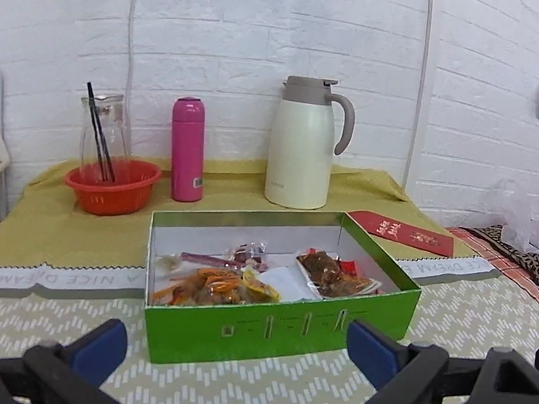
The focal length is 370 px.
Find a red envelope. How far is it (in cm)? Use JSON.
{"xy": [433, 244], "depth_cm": 62.4}
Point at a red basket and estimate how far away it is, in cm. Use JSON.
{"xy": [96, 199], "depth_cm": 60.0}
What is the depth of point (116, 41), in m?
0.644
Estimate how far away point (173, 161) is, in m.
0.700
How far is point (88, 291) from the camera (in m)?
0.425
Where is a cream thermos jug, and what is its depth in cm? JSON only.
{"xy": [302, 133], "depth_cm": 68.3}
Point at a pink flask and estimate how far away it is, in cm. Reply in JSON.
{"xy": [188, 111], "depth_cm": 65.6}
